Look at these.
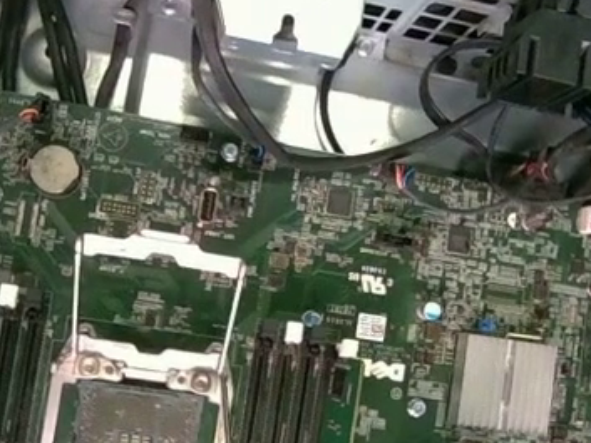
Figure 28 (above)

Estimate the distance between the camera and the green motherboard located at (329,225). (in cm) 29.8 centimeters
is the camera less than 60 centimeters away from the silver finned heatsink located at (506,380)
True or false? true
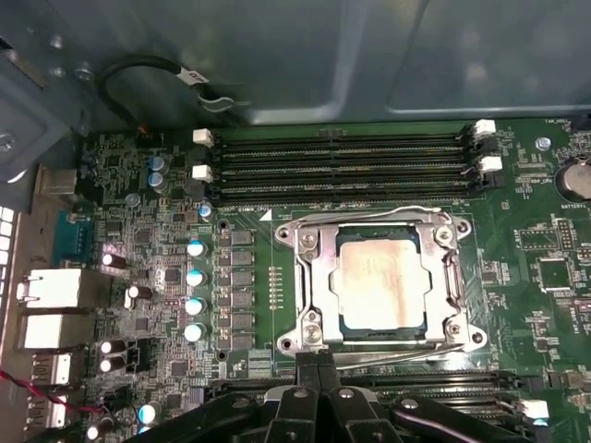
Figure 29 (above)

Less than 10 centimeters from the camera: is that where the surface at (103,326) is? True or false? false
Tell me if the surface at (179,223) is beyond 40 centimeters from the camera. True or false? false
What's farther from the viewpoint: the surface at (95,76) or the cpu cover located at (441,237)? the cpu cover located at (441,237)
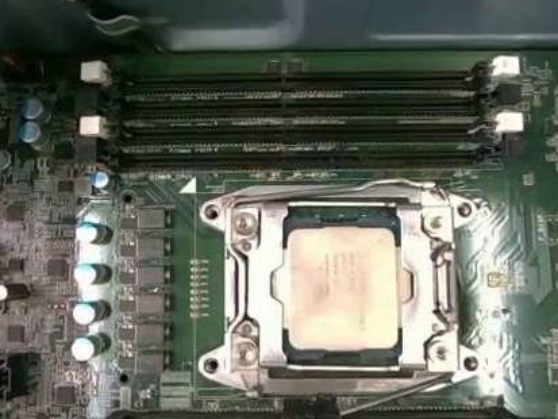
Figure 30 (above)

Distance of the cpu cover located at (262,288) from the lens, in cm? 19.1 centimeters
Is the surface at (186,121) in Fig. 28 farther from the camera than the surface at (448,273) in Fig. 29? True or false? true
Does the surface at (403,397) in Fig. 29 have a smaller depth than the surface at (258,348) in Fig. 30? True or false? true
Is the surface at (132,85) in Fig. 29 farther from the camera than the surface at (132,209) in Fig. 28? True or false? false
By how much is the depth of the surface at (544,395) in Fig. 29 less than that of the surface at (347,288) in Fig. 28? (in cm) 12.2 centimeters
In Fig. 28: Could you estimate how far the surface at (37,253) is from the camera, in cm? 27.3 centimeters
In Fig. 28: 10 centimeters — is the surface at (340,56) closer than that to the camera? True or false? false
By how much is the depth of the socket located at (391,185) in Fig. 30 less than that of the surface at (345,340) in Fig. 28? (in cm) 7.1 centimeters
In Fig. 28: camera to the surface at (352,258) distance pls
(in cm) 29.8 centimeters
